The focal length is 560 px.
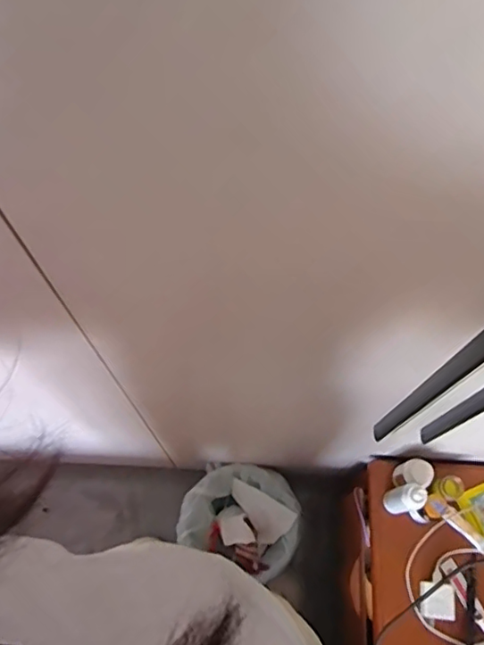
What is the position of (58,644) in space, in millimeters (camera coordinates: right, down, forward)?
(-88, 155, 272)

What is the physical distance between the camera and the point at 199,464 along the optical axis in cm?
133.5

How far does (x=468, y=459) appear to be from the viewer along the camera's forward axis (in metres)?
1.071

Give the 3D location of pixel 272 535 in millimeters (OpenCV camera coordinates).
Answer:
(69, 477, 1259)

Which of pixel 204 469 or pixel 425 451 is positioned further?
pixel 204 469

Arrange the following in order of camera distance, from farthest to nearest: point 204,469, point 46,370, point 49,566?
point 204,469, point 46,370, point 49,566

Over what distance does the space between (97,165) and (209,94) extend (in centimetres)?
8.8

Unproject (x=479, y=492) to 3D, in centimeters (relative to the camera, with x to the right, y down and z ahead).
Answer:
(44.9, 32.0, 106.2)

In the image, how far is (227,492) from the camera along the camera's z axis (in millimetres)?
1352

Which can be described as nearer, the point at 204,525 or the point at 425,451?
the point at 425,451

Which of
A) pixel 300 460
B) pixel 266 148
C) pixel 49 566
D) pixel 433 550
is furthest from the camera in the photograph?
pixel 300 460

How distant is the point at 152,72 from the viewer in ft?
1.109

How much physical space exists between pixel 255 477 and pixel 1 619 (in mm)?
1041

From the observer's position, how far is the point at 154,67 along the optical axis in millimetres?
335

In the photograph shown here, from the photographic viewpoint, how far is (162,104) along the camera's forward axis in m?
0.357

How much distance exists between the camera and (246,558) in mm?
1234

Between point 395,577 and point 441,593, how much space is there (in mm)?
84

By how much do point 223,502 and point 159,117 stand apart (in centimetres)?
113.2

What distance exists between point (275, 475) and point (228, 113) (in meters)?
1.047

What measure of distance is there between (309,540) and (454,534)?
33.49 inches

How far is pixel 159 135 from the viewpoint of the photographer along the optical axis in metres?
0.371

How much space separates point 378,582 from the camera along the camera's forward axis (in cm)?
103.2

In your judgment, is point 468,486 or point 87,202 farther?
point 468,486
